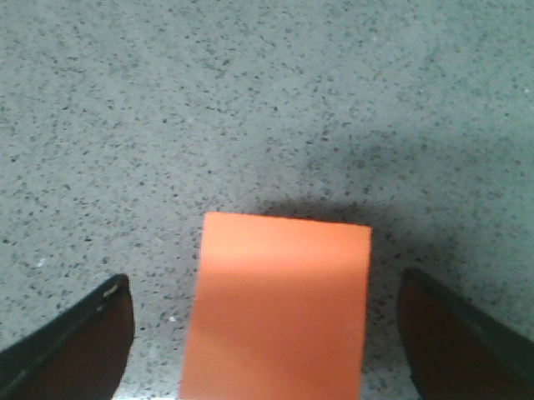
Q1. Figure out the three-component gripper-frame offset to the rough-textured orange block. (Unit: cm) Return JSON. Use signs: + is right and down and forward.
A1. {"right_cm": 0.1, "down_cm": 2.0, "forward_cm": 1.4}

